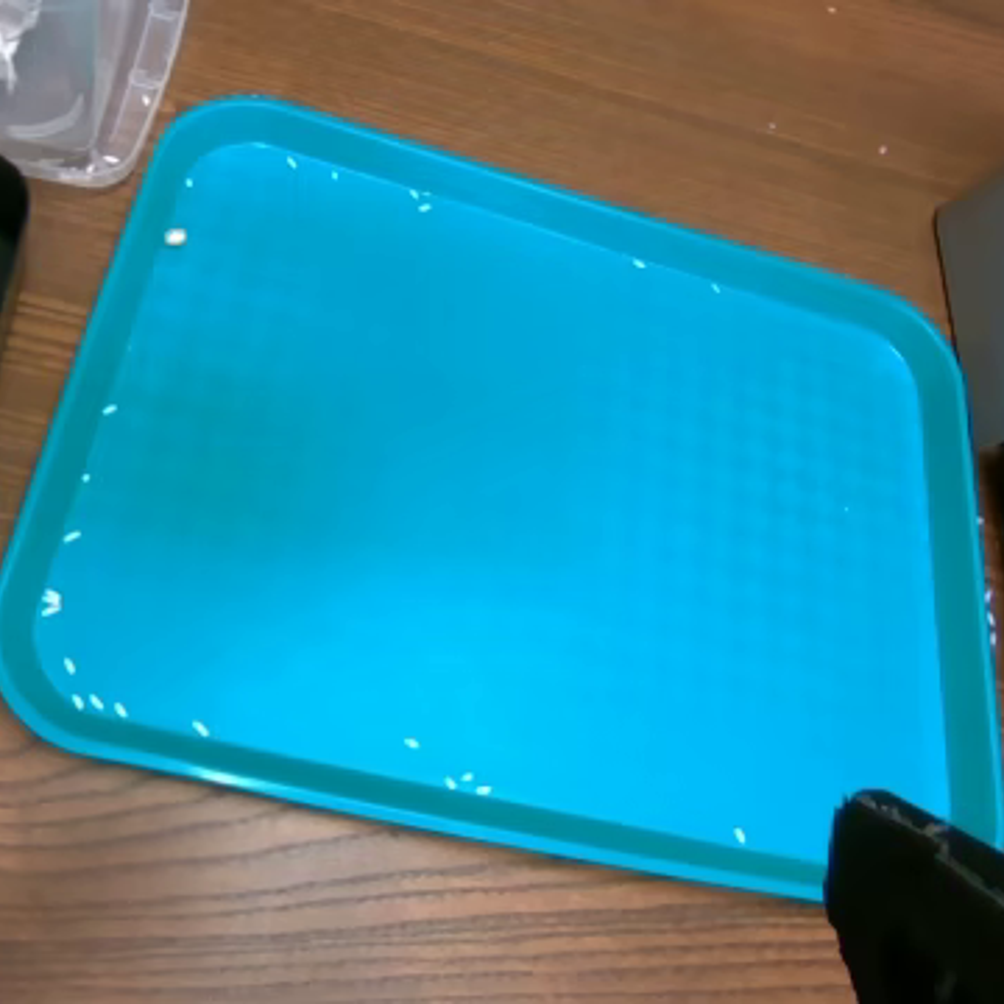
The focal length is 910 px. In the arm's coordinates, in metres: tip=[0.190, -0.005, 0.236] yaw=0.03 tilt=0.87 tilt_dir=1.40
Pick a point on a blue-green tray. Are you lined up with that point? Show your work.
Blue-green tray: pixel (495, 561)
Where the gripper would land if lowered straight down: (230, 859)
Error right in the image ≈ 0.099 m
Error up in the image ≈ 0.117 m
Image right, in the arm's axes = (cos(yaw), sin(yaw)) = (cos(0.03), sin(0.03)) = (1.000, 0.030)
Image up, in the arm's axes = (-sin(yaw), cos(yaw)) = (-0.030, 1.000)
Move = error right × image right + error up × image up = 0.099 × (1.000, 0.030) + 0.117 × (-0.030, 1.000) = (0.095, 0.120) m
Goal = tip + move = (0.190, -0.005) + (0.095, 0.120) = (0.285, 0.115) m
Distance to move = √(0.095² + 0.120²) = 0.153 m
Lined up (within 0.02 m)? 0.153 ≥ 0.02, so no
